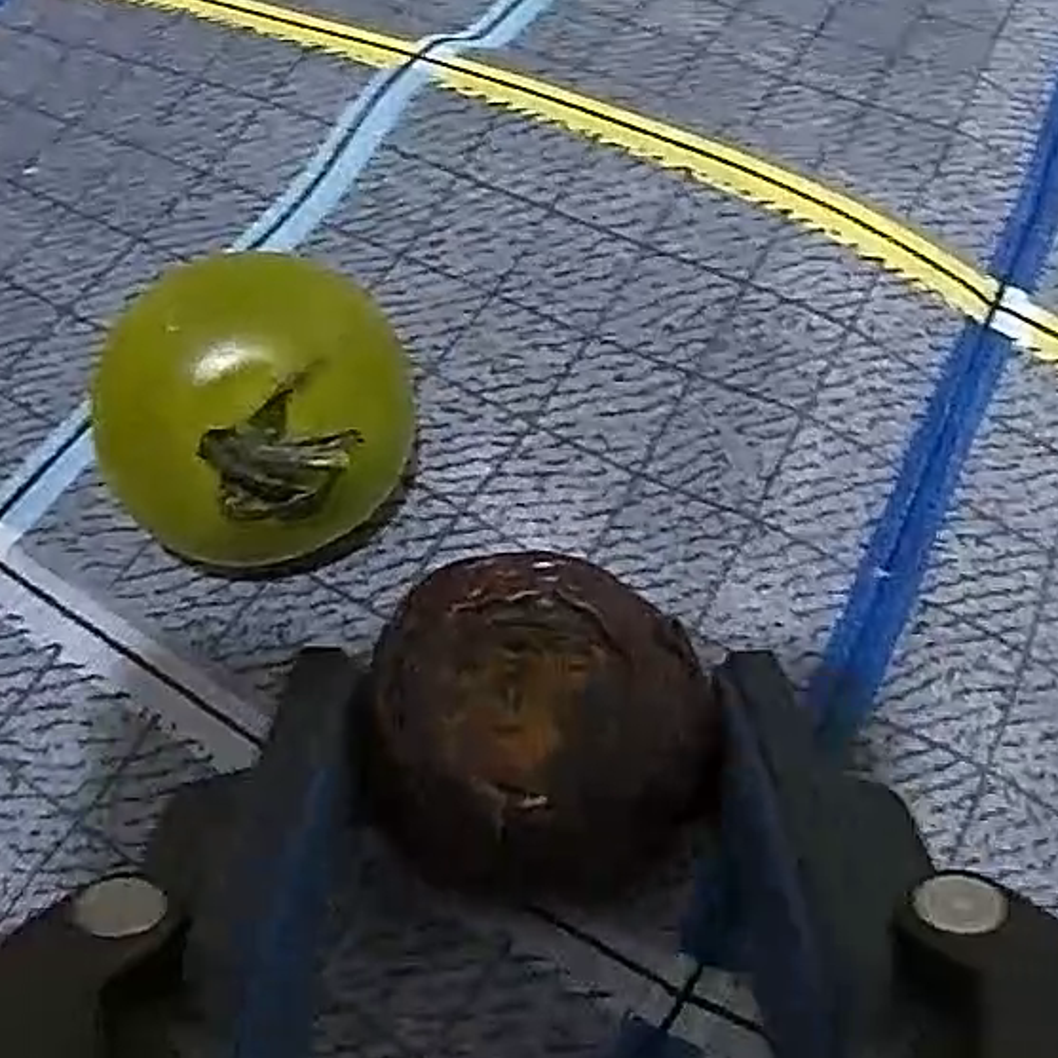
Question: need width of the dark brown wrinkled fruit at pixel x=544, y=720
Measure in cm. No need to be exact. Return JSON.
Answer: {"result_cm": 3}

